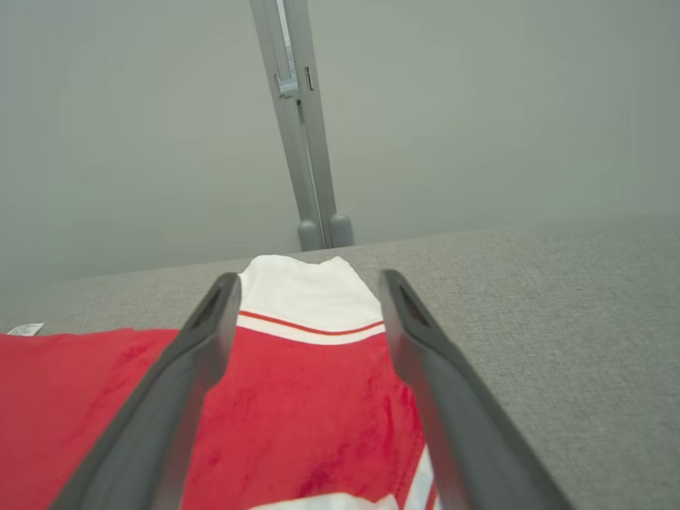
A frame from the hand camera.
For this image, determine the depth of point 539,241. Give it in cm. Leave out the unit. 35.0
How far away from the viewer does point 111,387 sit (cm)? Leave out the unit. 23.4
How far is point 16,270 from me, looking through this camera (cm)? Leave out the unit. 71.6
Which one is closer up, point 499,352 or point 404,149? point 499,352
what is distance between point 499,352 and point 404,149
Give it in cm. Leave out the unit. 45.6
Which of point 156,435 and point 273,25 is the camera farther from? point 273,25
